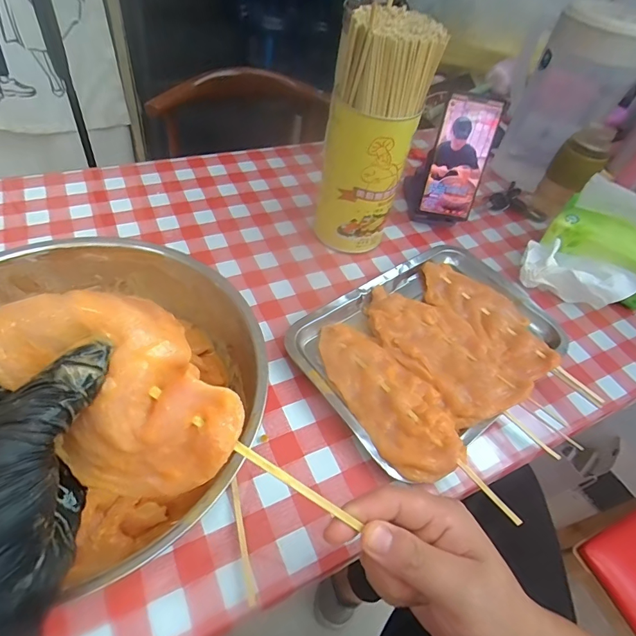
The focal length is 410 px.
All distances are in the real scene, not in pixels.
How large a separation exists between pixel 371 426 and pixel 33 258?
0.337 m

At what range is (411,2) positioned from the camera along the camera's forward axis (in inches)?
46.92

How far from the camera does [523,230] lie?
1.965ft

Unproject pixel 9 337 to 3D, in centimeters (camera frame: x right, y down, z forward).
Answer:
(-14.6, 0.9, 19.6)

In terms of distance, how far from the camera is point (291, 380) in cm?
42.2

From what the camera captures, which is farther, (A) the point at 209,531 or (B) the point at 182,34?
(B) the point at 182,34

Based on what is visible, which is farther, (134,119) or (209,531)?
(134,119)

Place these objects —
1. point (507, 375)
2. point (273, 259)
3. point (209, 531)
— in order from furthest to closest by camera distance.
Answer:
point (273, 259)
point (507, 375)
point (209, 531)

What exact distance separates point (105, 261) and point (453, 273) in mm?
391

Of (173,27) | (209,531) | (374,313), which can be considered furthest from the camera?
(173,27)

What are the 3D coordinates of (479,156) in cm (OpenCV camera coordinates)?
(21.2, -21.2, 53.9)

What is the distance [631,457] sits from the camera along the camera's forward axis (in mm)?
843

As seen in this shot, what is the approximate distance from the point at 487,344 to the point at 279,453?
0.248 meters

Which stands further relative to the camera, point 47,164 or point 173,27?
point 173,27

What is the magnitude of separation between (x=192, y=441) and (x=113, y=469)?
42 millimetres

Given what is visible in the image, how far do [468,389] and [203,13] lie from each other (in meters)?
1.853

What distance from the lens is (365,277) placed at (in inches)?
20.86

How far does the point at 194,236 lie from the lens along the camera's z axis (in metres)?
0.534

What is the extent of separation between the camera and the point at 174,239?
0.527 meters

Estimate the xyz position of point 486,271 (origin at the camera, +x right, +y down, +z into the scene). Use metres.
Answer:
(0.213, -0.059, 0.520)

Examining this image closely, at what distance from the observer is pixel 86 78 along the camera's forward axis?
3.339 feet

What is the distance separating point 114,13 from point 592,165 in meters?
1.104

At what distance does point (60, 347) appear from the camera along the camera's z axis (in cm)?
20.1
